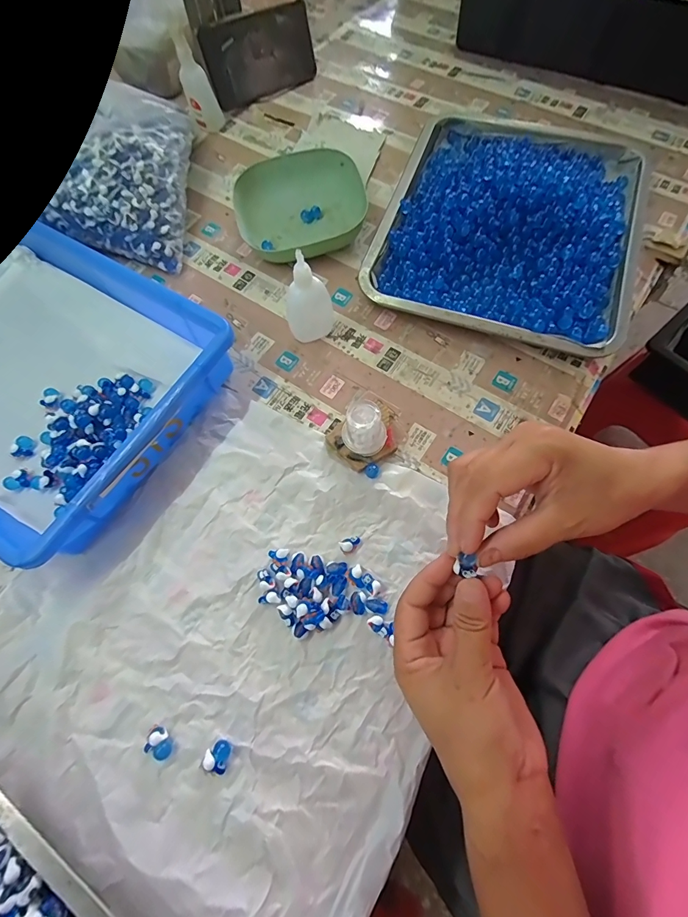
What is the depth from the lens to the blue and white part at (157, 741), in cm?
26.8
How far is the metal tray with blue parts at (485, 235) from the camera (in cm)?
41.5
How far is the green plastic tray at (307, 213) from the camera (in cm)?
44.2
